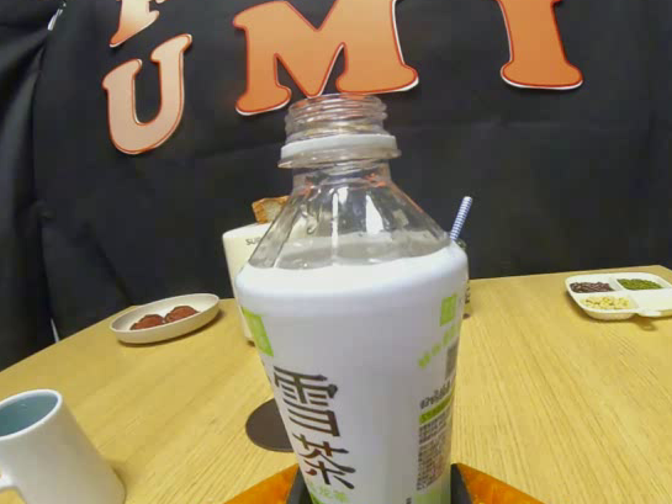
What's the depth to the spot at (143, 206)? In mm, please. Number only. 845
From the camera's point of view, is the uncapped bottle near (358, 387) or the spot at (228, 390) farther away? spot at (228, 390)
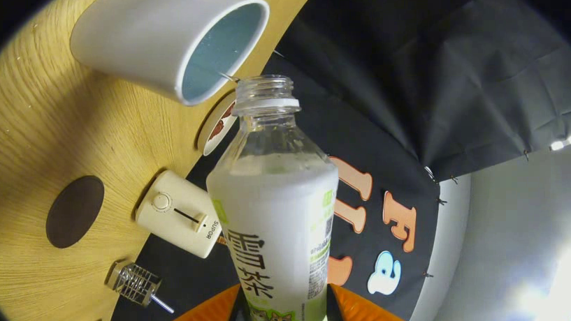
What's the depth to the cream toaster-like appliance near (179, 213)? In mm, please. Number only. 347
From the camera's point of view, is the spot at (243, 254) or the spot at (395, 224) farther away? spot at (395, 224)
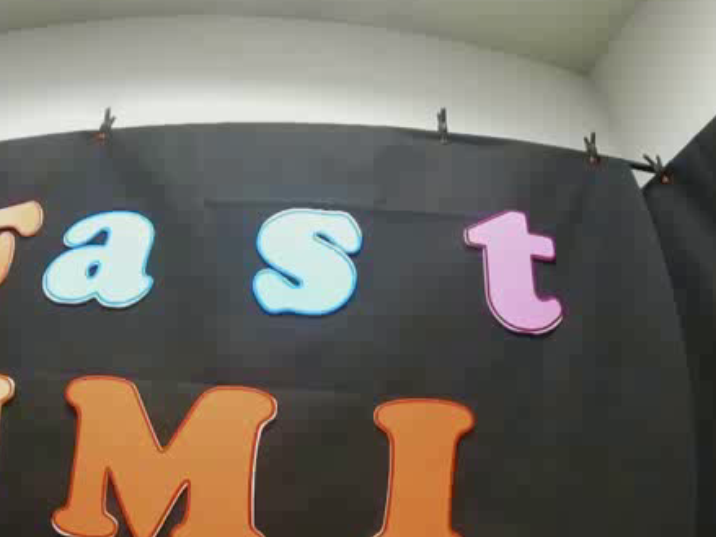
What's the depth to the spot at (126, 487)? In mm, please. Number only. 674
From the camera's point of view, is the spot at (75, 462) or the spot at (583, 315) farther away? spot at (583, 315)
